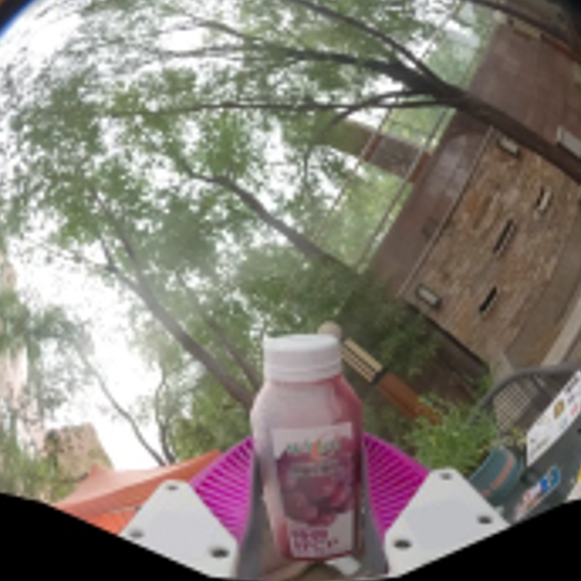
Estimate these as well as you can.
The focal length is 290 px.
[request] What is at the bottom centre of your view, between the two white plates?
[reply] It's a bottle of pinkish-red drink with a white cap.
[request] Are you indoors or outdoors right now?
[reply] I'm outdoors, with leafy trees overhead and a building nearby.
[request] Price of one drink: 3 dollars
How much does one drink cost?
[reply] One drink costs 3 dollars.
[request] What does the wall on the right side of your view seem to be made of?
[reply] It seems to be made of stone or brick.
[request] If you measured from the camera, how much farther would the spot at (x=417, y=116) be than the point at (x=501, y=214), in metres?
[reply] 0.49 m
